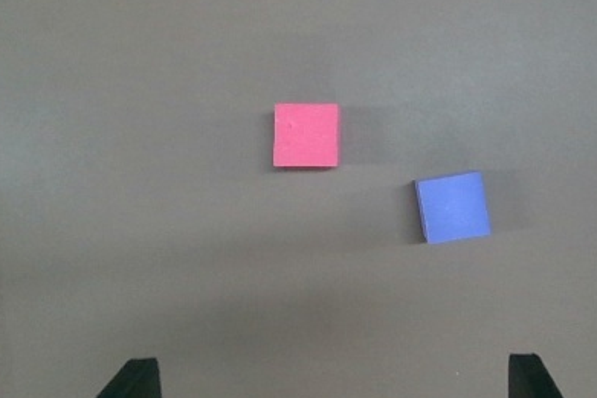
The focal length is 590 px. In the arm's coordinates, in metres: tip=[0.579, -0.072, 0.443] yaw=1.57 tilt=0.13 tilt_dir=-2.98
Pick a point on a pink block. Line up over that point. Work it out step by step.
Pink block: at (307, 127)
Where the gripper would land: (370, 215)
Gap right in the image ≈ -0.056 m
Gap up in the image ≈ 0.088 m
Image right, in the arm's axes = (cos(yaw), sin(yaw)) = (cos(1.57), sin(1.57)) = (0.001, 1.000)
Image up, in the arm's axes = (-sin(yaw), cos(yaw)) = (-1.000, 0.001)
Move = gap right × image right + gap up × image up = -0.056 × (0.001, 1.000) + 0.088 × (-1.000, 0.001) = (-0.088, -0.056) m
Goal = tip + move = (0.579, -0.072) + (-0.088, -0.056) = (0.491, -0.128) m
Length of the move = √((-0.088)² + (-0.056)²) = 0.104 m
Lined up before moving (within 0.02 m)? 0.104 ≥ 0.02, so no
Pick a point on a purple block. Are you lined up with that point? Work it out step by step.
Purple block: at (454, 214)
Where the gripper would land: (370, 215)
Gap right in the image ≈ 0.080 m
Gap up in the image ≈ 0.005 m
Image right, in the arm's axes = (cos(yaw), sin(yaw)) = (cos(1.57), sin(1.57)) = (0.001, 1.000)
Image up, in the arm's axes = (-sin(yaw), cos(yaw)) = (-1.000, 0.001)
Move = gap right × image right + gap up × image up = 0.080 × (0.001, 1.000) + 0.005 × (-1.000, 0.001) = (-0.005, 0.080) m
Goal = tip + move = (0.579, -0.072) + (-0.005, 0.080) = (0.574, 0.008) m
Length of the move = √((-0.005)² + 0.080²) = 0.080 m
Lined up (within 0.02 m)? 0.080 ≥ 0.02, so no
